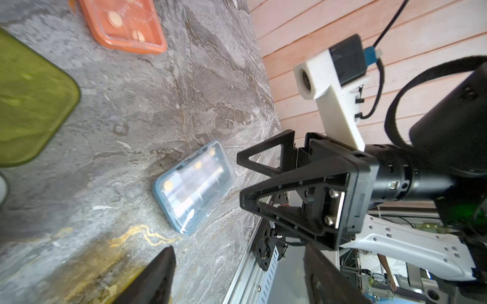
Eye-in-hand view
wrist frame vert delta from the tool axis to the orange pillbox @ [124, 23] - Up 11.9 cm.
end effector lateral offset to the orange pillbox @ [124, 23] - Left 10.5 cm.
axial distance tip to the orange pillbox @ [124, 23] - 12.7 cm.
